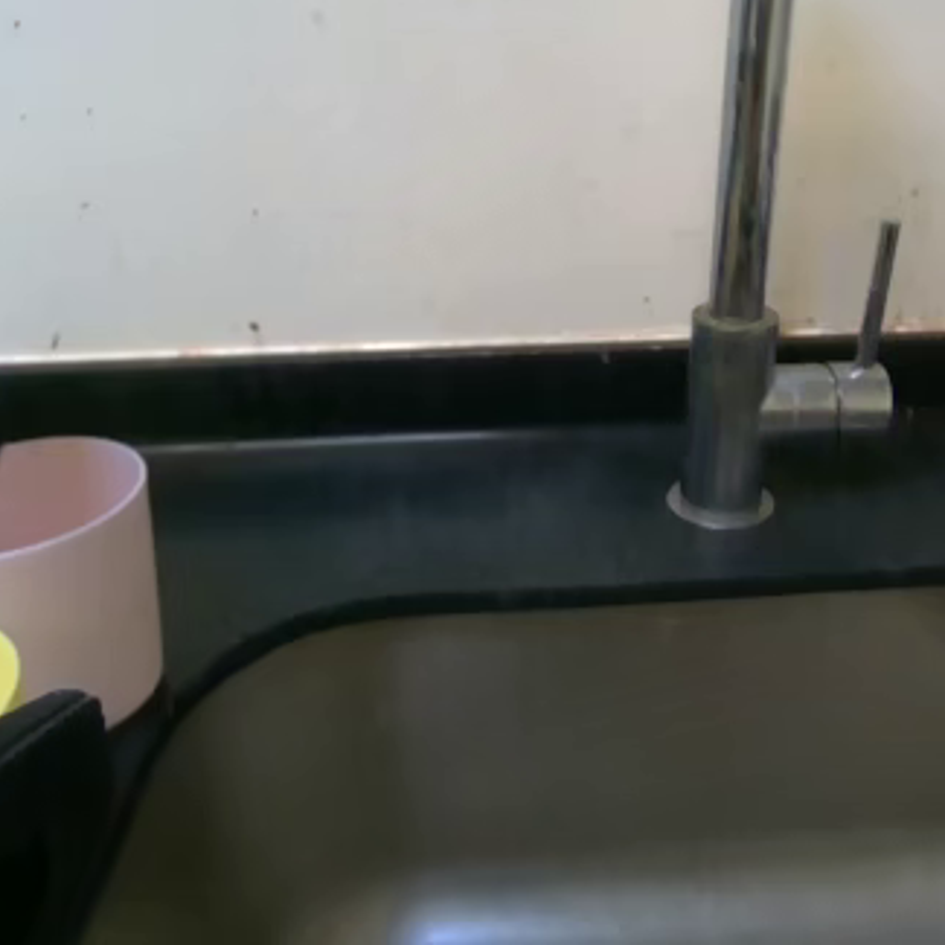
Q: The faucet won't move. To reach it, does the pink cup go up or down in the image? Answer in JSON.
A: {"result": "up"}
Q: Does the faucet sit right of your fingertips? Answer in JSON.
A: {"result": true}
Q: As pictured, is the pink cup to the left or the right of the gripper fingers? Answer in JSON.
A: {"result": "left"}
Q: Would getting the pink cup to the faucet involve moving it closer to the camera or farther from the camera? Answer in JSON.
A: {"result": "farther"}
